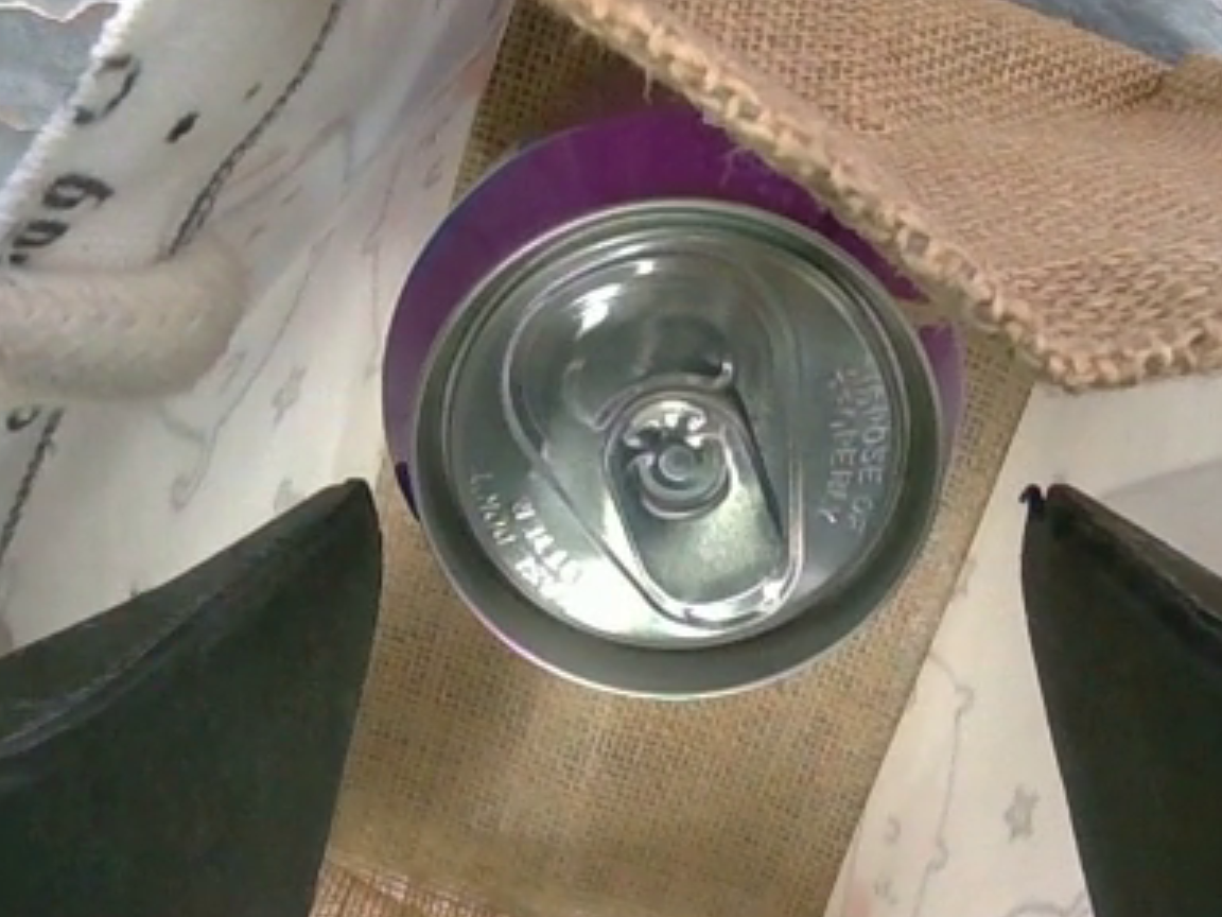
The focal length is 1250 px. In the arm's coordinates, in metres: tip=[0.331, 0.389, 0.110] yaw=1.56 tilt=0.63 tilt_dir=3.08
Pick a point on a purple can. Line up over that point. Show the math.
Purple can: at (673, 399)
Where the gripper would land: (697, 529)
Error right in the picture ≈ -0.002 m
Error up in the picture ≈ 0.022 m
Picture right, in the arm's axes = (cos(yaw), sin(yaw)) = (cos(1.56), sin(1.56)) = (0.011, 1.000)
Picture up, in the arm's axes = (-sin(yaw), cos(yaw)) = (-1.000, 0.011)
Move = error right × picture right + error up × picture up = -0.002 × (0.011, 1.000) + 0.022 × (-1.000, 0.011) = (-0.022, -0.002) m
Goal = tip + move = (0.331, 0.389) + (-0.022, -0.002) = (0.309, 0.387) m
Length of the move = √((-0.022)² + (-0.002)²) = 0.022 m
Lined up to begin with (within 0.02 m)? 0.022 ≥ 0.02, so no
